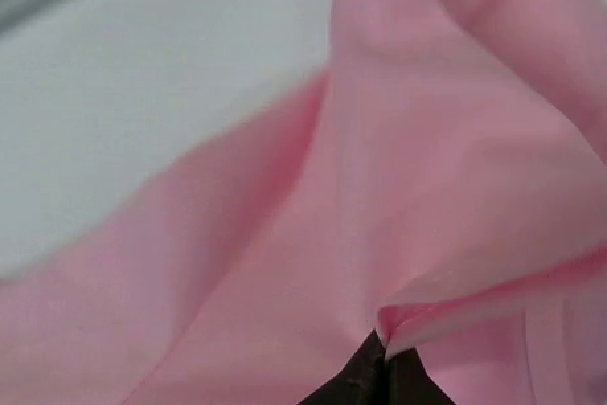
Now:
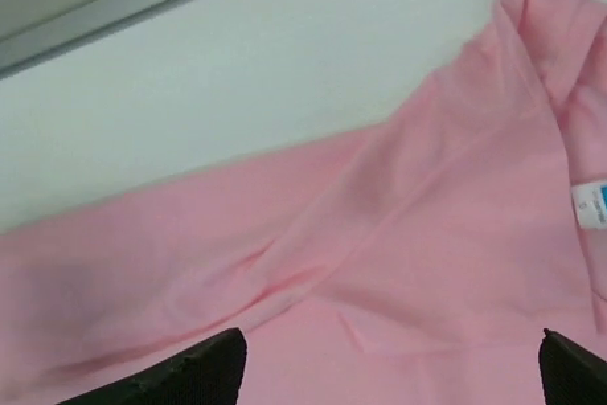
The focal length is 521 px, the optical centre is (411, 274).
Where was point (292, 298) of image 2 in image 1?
out of view
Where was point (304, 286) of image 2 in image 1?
out of view
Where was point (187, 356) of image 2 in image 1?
on the gripper
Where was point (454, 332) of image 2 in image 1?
out of view
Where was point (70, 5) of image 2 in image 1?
out of view
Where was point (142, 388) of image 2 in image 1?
on the gripper
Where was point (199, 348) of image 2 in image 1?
on the gripper
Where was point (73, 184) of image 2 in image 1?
out of view
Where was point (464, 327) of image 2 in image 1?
out of view
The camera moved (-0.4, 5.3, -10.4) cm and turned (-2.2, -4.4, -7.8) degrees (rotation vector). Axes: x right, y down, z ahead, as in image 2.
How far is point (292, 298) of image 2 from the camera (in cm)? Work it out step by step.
In image 1: out of view, so can't triangulate
Depth ≈ 34.5 cm
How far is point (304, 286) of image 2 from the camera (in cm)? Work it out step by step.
In image 1: out of view, so can't triangulate
Depth ≈ 34.1 cm
